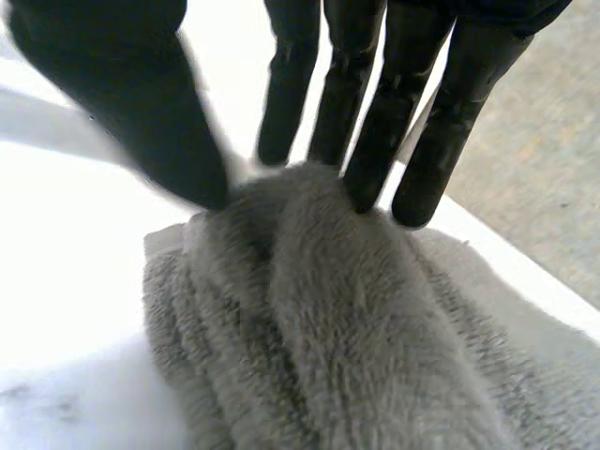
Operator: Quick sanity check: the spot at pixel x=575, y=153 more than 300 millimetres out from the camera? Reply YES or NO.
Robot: YES
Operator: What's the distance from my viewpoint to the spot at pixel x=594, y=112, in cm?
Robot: 57.5 centimetres
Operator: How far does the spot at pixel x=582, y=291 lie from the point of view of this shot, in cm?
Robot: 55.6 centimetres
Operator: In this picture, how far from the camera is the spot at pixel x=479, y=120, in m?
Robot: 0.728 metres
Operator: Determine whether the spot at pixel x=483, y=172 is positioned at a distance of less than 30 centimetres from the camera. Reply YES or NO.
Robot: NO
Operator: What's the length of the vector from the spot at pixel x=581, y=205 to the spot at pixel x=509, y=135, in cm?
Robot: 17.8 centimetres
